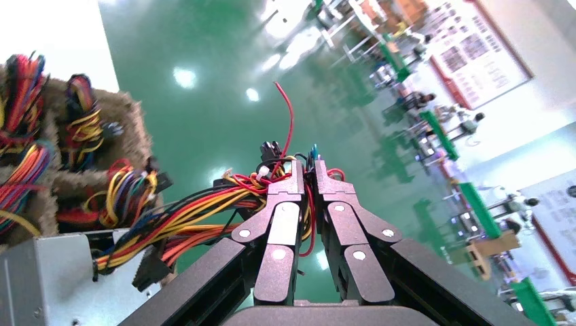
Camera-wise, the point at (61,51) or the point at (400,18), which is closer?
The point at (61,51)
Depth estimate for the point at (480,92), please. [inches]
207.0in
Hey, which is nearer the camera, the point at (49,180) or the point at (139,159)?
The point at (49,180)
